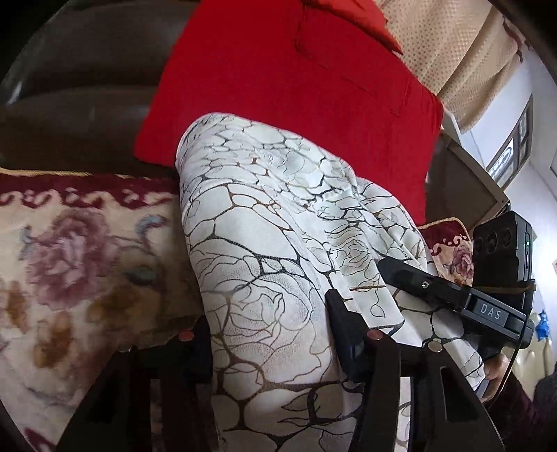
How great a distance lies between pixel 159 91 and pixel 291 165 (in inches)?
11.86

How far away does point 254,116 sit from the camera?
1.179 feet

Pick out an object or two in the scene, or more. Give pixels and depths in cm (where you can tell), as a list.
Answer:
- floral blanket (69,260)
- white garment (265,222): 11.2 cm
- red cloth (296,87): 37.1 cm

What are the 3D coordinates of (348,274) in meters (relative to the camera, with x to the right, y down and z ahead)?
(0.051, 0.026, 0.150)

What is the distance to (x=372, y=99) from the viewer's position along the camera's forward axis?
41.6 centimetres

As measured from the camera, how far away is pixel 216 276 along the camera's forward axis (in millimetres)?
94

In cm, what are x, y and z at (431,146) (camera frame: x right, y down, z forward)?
(49.7, -29.6, 51.6)

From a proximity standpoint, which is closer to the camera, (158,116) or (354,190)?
(354,190)

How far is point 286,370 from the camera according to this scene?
74 mm

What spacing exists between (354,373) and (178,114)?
0.414 meters

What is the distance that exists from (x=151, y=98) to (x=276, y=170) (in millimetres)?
316

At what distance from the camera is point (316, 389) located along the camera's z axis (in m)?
0.073

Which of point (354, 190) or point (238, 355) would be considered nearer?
point (238, 355)

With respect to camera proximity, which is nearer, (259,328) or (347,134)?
(259,328)

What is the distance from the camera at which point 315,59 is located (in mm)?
356

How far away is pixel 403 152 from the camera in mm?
492

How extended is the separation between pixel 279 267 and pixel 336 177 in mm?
145

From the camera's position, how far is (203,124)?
0.183m
